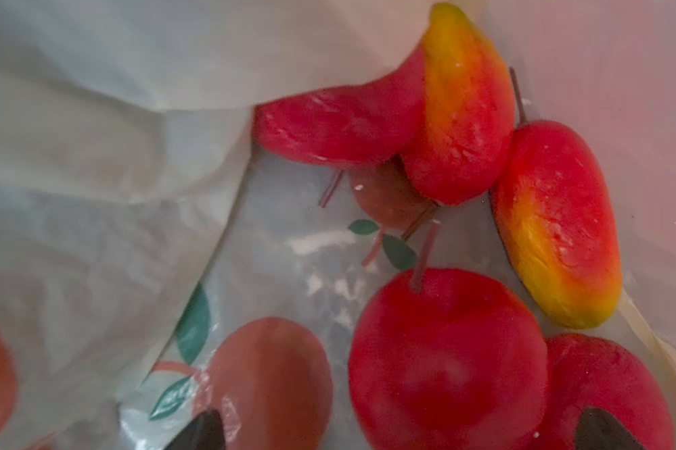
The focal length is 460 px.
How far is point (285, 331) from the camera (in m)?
0.151
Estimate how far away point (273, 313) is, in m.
0.150
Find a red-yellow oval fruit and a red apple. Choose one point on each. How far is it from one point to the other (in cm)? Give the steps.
Red-yellow oval fruit: pixel (555, 219), depth ~ 18.1 cm
Red apple: pixel (447, 346), depth ~ 13.1 cm
Gap across the image ~ 5.6 cm
Depth gap = 18.1 - 13.1 = 5.0 cm
Total distance = sqrt(gap across the image**2 + depth gap**2) = sqrt(5.6**2 + 5.0**2) = 7.5 cm
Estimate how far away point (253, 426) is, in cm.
14.0
